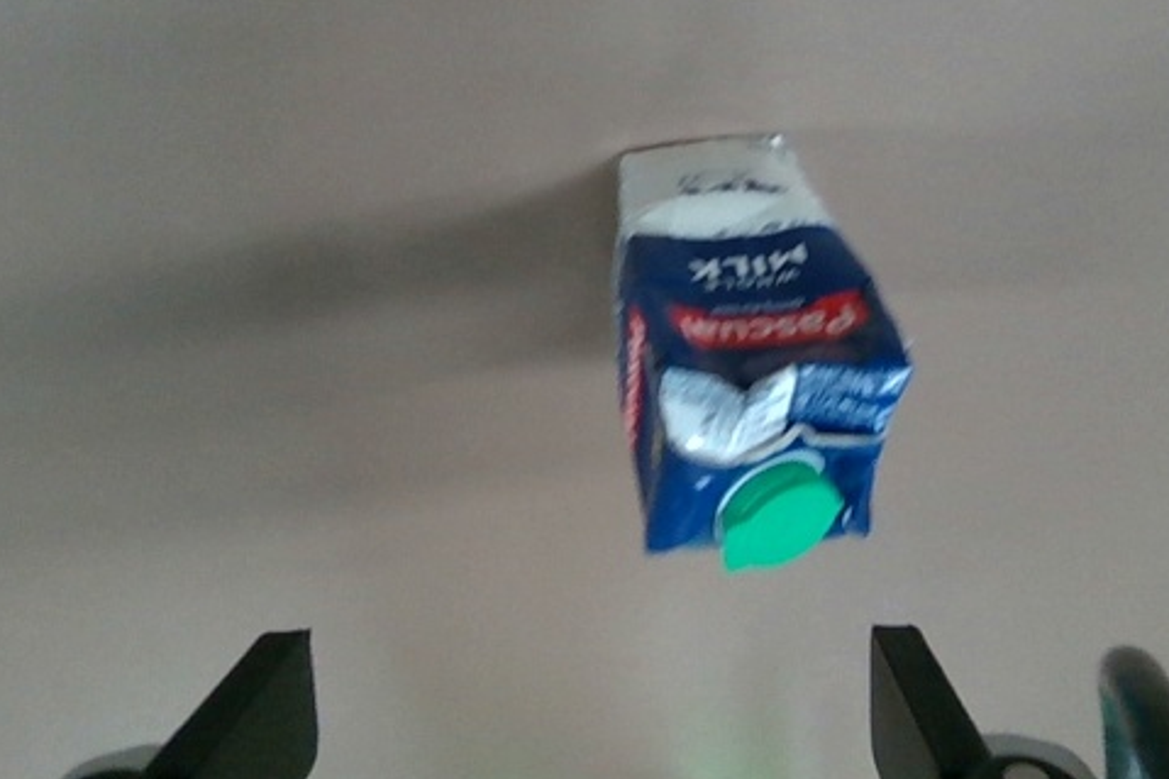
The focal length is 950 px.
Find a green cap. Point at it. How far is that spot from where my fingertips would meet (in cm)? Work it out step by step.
Where the fingertips would meet: at (592, 643), depth ≈ 16.4 cm
Green cap: at (777, 516), depth ≈ 24.5 cm
Forward = object depth − fingertip depth = 24.5 − 16.4 = 8.1 cm
Right of the fingertips ≈ 4.3 cm
Down from the fingertips ≈ -0.3 cm
Total distance = √(forward² + right² + down²) = √(8.1² + 4.3² + (-0.3)²) = 9.2 cm
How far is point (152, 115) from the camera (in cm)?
38.3
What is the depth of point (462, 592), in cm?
51.0
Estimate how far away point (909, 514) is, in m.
0.512
